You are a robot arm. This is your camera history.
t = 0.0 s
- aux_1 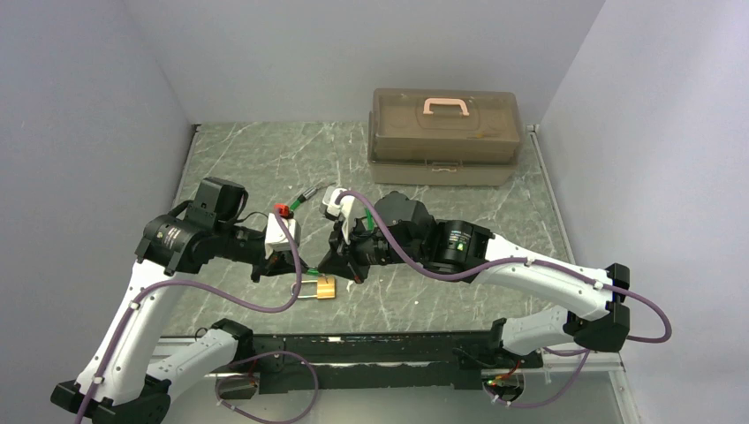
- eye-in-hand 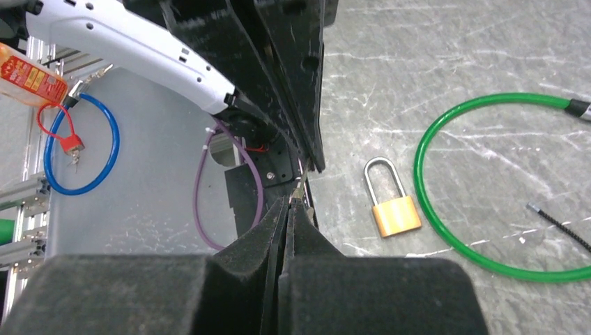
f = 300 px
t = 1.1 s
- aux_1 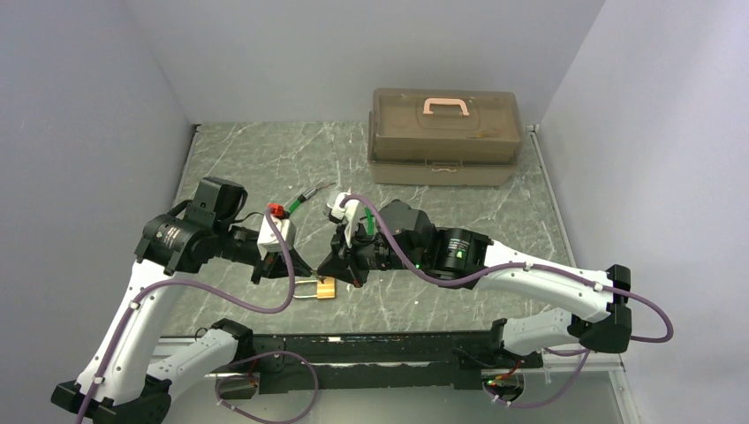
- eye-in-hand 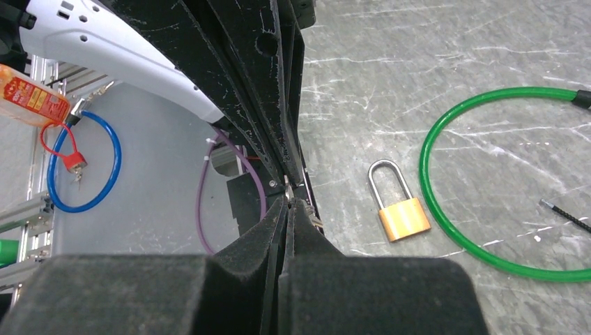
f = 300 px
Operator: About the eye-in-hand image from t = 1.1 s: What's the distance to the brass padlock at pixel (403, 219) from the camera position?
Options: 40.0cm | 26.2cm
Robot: 40.0cm
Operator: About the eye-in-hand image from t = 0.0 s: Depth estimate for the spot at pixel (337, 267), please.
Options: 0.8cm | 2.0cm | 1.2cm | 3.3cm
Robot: 3.3cm
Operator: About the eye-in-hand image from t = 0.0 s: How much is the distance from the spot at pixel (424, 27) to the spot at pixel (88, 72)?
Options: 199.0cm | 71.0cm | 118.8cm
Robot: 71.0cm
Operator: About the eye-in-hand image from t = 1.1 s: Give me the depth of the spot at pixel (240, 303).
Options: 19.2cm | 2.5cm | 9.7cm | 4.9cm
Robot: 4.9cm
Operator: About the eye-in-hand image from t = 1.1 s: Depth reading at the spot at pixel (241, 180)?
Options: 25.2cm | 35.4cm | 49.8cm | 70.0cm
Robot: 49.8cm
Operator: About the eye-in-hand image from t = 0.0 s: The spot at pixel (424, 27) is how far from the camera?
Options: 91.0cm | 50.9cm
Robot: 50.9cm
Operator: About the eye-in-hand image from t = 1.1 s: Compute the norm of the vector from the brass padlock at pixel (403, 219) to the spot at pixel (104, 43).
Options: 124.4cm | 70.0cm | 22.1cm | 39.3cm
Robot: 39.3cm
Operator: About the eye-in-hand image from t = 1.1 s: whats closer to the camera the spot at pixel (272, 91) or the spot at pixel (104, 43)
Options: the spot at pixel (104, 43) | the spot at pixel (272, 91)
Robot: the spot at pixel (272, 91)
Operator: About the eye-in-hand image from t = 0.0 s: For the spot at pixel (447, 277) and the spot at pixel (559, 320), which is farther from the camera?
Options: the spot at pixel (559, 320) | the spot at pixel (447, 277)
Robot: the spot at pixel (559, 320)
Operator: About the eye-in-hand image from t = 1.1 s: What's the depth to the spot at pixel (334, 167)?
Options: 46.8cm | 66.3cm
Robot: 46.8cm
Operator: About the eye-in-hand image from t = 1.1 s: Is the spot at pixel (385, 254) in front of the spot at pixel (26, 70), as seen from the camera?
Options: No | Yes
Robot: Yes
